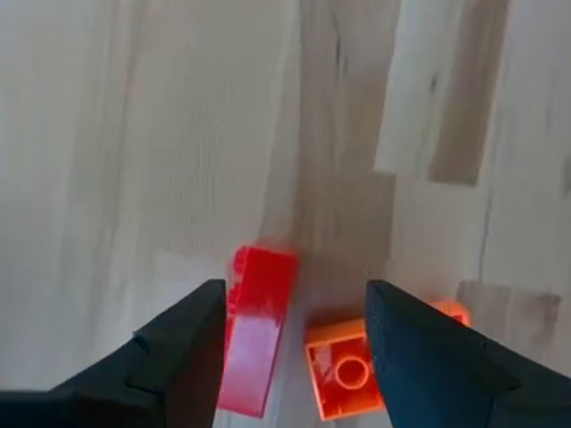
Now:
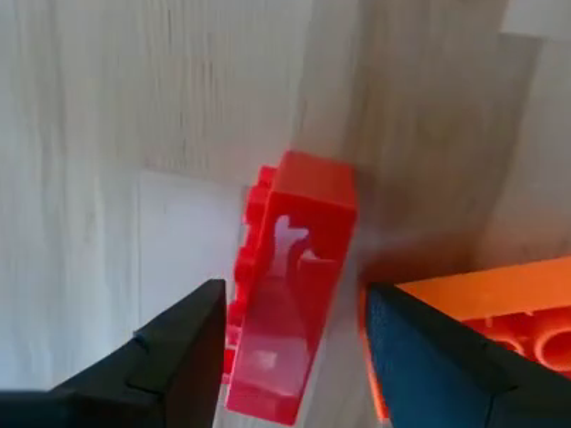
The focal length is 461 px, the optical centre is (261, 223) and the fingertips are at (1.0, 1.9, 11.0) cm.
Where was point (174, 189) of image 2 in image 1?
[183, 265]
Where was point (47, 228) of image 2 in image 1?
[91, 289]
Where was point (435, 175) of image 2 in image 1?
[347, 253]
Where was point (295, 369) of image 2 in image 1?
[262, 377]
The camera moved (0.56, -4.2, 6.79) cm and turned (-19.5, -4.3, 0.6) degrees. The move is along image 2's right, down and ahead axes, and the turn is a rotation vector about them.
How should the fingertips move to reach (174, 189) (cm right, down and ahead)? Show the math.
Match in image 1: (183, 265)
Lens distortion: small
With the camera's turn undone = (183, 265) rotated by (19.5, 4.3, -0.6) degrees = (217, 107)
Shift in y = 107 - 189 = -82 px
Pixels from centre = 107 - 223 = -116 px
Depth = (focal length · move down - pixels from centre · move ahead) / shift = (461 · (-4.2) - (-116) · 6.79) / (-82) = (-1936.2 - (-787.64)) / (-82) = -1148.56 / (-82) = 14.0 cm
Right of the camera = (x - centre x) · depth / focal length = (174 - 261) · 14.0 / 461 = -2.6 cm
Down from the camera = (y - centre y) · depth / focal length = (189 - 223) · 14.0 / 461 = -1.0 cm
Offset = (right, down, depth) - fingertips = (-2.6, -1.0, 14.0) - (1.0, 1.9, 11.0) = (-3.6, -2.9, 3.0) cm
Would the fingertips close on that exact spot? no
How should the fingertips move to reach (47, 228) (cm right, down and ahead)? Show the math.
Match in image 1: (91, 289)
Lens distortion: small
With the camera's turn undone = (91, 289) rotated by (19.5, 4.3, -0.6) degrees = (128, 132)
Shift in y = 132 - 228 = -96 px
Pixels from centre = 132 - 223 = -91 px
Depth = (focal length · move down - pixels from centre · move ahead) / shift = (461 · (-4.2) - (-91) · 6.79) / (-96) = (-1936.2 - (-617.89)) / (-96) = -1318.31 / (-96) = 13.7 cm
Right of the camera = (x - centre x) · depth / focal length = (47 - 261) · 13.7 / 461 = -6.4 cm
Down from the camera = (y - centre y) · depth / focal length = (228 - 223) · 13.7 / 461 = 0.1 cm
Offset = (right, down, depth) - fingertips = (-6.4, 0.1, 13.7) - (1.0, 1.9, 11.0) = (-7.4, -1.8, 2.7) cm
Would the fingertips close on that exact spot? no
